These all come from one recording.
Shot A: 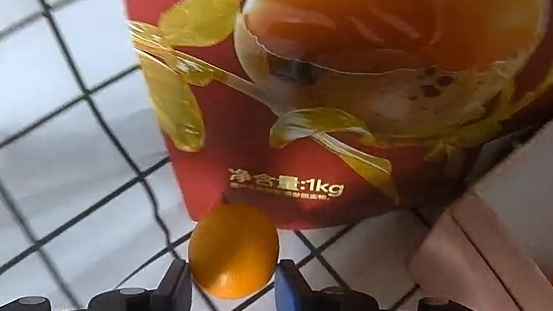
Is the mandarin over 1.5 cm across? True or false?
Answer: true
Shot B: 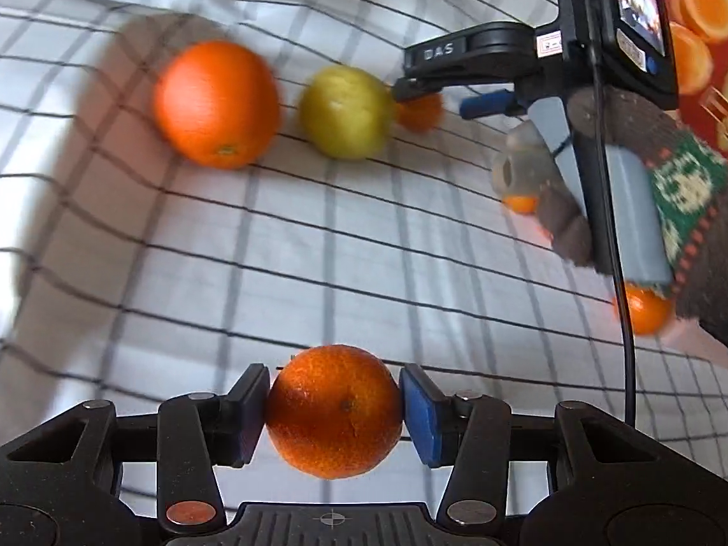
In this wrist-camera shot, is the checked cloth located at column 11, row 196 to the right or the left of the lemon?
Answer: left
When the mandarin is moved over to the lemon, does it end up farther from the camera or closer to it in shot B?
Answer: farther
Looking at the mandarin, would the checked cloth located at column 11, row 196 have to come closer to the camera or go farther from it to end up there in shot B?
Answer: closer
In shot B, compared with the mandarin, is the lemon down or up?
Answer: up
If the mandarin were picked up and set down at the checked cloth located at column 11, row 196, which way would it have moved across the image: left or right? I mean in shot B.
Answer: left
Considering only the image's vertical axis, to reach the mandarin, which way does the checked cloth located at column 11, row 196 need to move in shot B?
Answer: down
